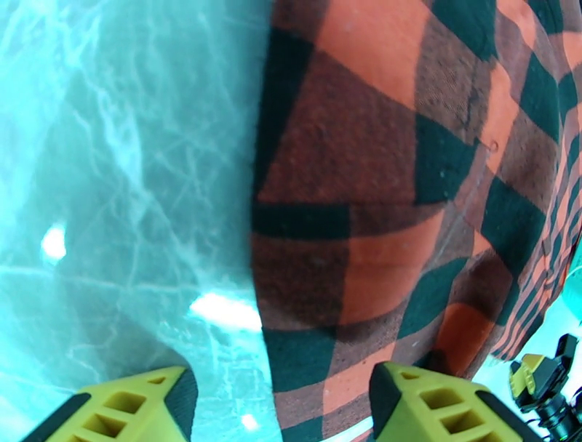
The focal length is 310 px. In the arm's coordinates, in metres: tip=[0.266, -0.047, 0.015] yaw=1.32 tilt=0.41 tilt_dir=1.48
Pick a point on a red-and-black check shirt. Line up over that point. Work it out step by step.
Red-and-black check shirt: pixel (407, 217)
Going straight down, the gripper lands at: (277, 356)
Error right in the picture ≈ 0.039 m
Error up in the picture ≈ 0.049 m
Picture right, in the arm's axes = (cos(yaw), sin(yaw)) = (cos(1.32), sin(1.32)) = (0.248, 0.969)
Picture up, in the arm's axes = (-sin(yaw), cos(yaw)) = (-0.969, 0.248)
Move = error right · picture right + error up · picture up = 0.039 · (0.248, 0.969) + 0.049 · (-0.969, 0.248) = (-0.038, 0.050) m
Goal = tip + move = (0.266, -0.047) + (-0.038, 0.050) = (0.228, 0.003) m
Length of the move = √((-0.038)² + 0.050²) = 0.063 m
Lined up to begin with (within 0.02 m)? 0.063 ≥ 0.02, so no
